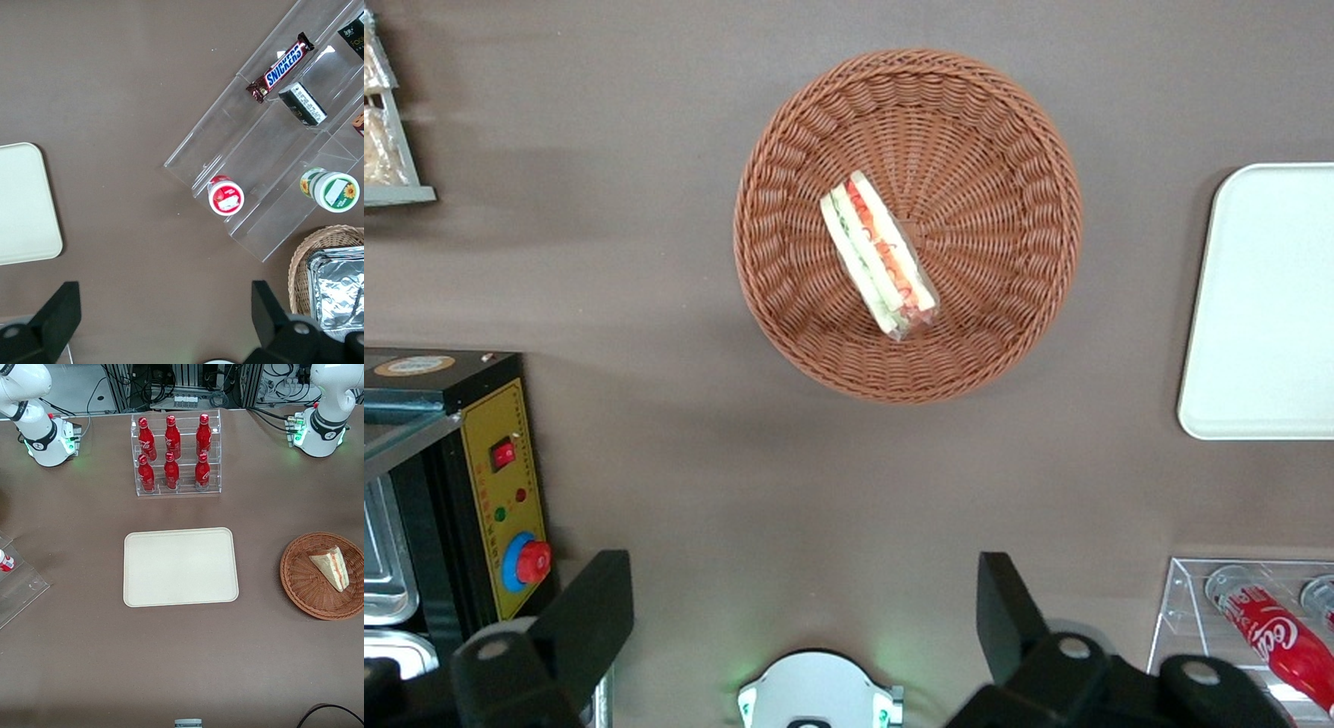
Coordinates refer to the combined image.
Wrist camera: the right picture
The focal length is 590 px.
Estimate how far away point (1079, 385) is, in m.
0.589
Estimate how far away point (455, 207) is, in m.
0.551
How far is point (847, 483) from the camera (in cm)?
63.2
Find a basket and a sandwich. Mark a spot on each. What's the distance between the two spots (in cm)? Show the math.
Basket: pixel (999, 326), depth ≈ 54.5 cm
Sandwich: pixel (880, 252), depth ≈ 46.3 cm
Difference in the image plane ≈ 12.5 cm
Depth difference = 54.5 - 46.3 = 8.2 cm
Total distance = sqrt(difference in the image plane^2 + depth difference^2) = sqrt(12.5^2 + 8.2^2) = 14.9 cm
